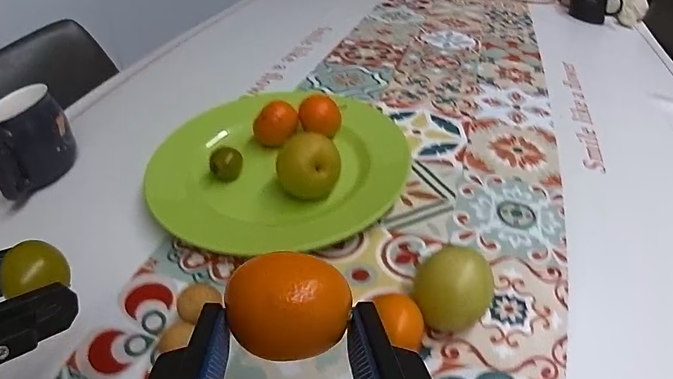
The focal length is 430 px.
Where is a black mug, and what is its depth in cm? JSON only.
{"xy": [34, 140], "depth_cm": 36.7}
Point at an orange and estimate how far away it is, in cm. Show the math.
Location: (287, 302)
Opposite edges: (225, 306), (351, 306)
Size in pixels = 351 − 225 = 126 px
Physical size ≈ 3.3 cm
Distance from the camera = focal length × physical size ÷ size in pixels = 430 × 3.3 ÷ 126 = 11.3 cm
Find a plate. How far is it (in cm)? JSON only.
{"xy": [248, 216], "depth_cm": 32.5}
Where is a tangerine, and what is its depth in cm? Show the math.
Location: (318, 115)
Opposite edges: (298, 107), (341, 120)
Size in pixels = √((341 − 298)² + (120 − 107)²) = 45 px
Physical size ≈ 4.0 cm
Distance from the camera = focal length × physical size ÷ size in pixels = 430 × 4.0 ÷ 45 = 38.2 cm
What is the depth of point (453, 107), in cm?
43.0
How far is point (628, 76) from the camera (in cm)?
48.1
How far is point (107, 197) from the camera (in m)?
0.374
